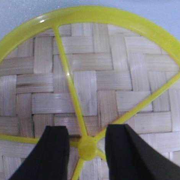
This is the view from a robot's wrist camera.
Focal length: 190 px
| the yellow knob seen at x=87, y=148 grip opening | 1.3 centimeters |
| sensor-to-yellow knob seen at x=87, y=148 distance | 13.6 centimeters |
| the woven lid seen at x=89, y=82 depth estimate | 14.7 centimeters |
